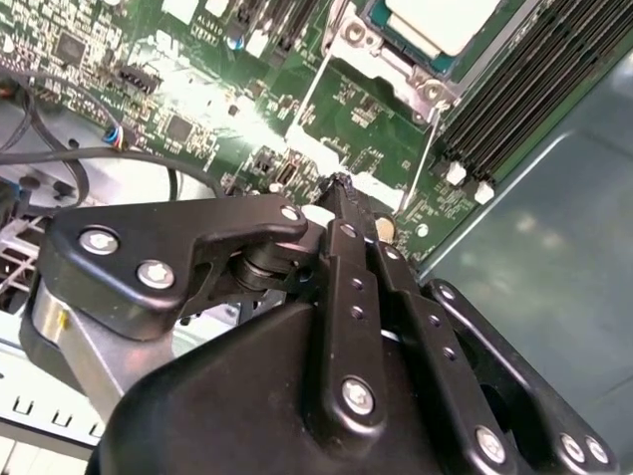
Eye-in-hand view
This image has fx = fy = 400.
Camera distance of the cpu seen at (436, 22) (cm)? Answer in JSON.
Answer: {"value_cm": 17.2}
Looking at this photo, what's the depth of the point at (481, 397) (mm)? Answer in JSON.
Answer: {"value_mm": 79}
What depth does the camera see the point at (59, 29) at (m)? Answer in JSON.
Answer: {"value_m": 0.178}
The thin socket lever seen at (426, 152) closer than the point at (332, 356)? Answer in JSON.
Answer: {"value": false}
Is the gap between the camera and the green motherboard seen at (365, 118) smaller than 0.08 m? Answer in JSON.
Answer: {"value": false}
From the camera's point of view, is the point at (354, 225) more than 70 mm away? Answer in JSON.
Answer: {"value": true}
